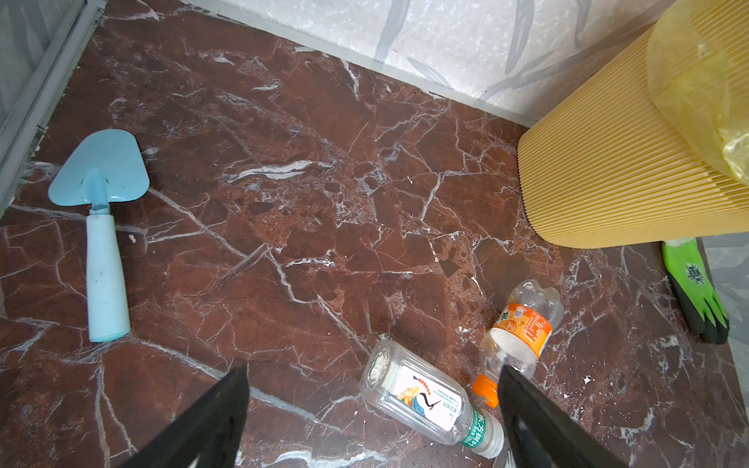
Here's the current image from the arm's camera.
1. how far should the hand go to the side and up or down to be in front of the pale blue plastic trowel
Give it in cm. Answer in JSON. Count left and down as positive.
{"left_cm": 24.6, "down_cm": -2.3}
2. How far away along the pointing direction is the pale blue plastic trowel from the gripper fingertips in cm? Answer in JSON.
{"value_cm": 18.0}
